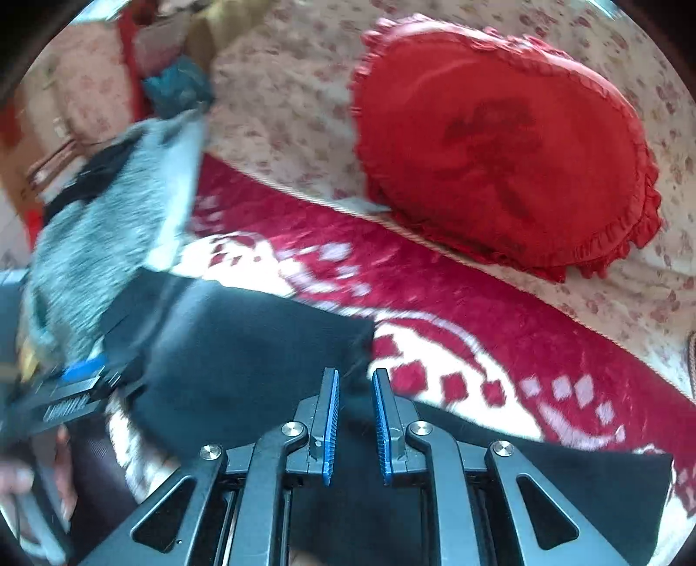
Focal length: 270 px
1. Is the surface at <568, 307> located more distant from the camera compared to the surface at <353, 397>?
Yes
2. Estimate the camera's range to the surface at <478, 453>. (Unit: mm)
About 68 millimeters
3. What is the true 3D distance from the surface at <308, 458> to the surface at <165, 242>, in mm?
About 365 millimeters
